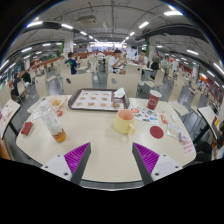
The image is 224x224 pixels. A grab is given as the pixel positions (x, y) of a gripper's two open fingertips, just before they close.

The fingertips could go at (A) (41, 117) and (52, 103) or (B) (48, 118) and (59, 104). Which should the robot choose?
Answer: A

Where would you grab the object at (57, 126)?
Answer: [[37, 115], [55, 106]]

